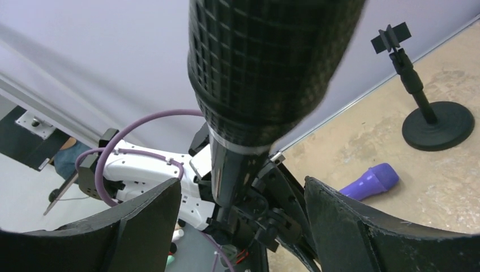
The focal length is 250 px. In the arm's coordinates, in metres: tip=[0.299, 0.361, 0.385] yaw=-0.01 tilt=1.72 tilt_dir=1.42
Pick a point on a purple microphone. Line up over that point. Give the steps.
Purple microphone: pixel (378, 178)
Going straight down, the gripper lands: below the image
Offset right in the image ≈ 0.051 m
Offset up in the image ≈ 0.211 m
Image right, in the arm's axes = (cos(yaw), sin(yaw)) = (cos(-0.01), sin(-0.01)) = (1.000, -0.010)
Image up, in the arm's axes = (-sin(yaw), cos(yaw)) = (0.010, 1.000)
Move = offset right × image right + offset up × image up = 0.051 × (1.000, -0.010) + 0.211 × (0.010, 1.000) = (0.053, 0.210) m
New position = tip + move = (0.299, 0.361) + (0.053, 0.210) = (0.352, 0.571) m
Length of the move = √(0.053² + 0.210²) = 0.217 m
Lined up before the move (within 0.02 m)? 0.217 ≥ 0.02, so no
